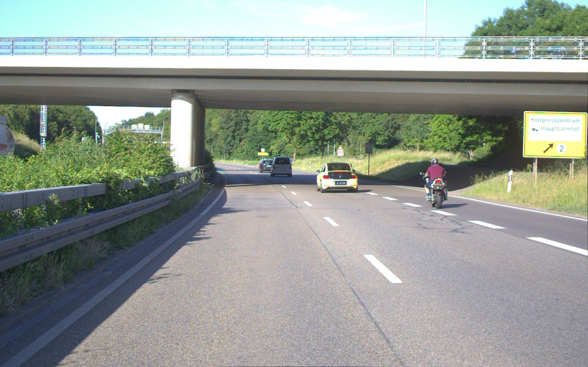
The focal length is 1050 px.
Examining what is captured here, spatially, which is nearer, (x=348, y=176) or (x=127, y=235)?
(x=127, y=235)

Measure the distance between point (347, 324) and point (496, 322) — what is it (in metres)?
1.41

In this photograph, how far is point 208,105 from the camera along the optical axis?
6900cm

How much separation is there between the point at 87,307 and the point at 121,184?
7486 mm

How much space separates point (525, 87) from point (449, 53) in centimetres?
432

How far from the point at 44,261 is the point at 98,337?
2.56 m

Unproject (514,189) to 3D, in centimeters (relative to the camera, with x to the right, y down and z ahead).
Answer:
(884, 37, 4170)

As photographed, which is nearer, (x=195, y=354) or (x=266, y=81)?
(x=195, y=354)

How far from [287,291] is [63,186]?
4.26 metres

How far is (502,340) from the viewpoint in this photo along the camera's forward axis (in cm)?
902

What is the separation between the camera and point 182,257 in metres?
16.5

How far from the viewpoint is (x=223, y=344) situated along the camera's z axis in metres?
8.72

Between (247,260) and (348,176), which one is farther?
(348,176)

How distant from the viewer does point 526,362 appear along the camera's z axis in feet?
26.1

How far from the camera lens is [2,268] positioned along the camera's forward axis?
32.4 ft

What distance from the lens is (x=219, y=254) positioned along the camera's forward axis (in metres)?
17.1

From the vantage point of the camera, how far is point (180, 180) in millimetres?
29967

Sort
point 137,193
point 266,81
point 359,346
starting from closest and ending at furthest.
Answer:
point 359,346 < point 137,193 < point 266,81

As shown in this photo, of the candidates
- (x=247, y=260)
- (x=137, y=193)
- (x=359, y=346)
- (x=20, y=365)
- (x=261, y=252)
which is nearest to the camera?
(x=20, y=365)

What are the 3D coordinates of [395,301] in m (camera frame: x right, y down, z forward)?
(1.13, 1.32, 11.44)

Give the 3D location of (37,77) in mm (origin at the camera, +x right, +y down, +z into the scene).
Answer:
(-14812, -5923, 60969)

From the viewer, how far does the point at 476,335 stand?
9215 mm

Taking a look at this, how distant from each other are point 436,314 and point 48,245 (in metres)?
4.49
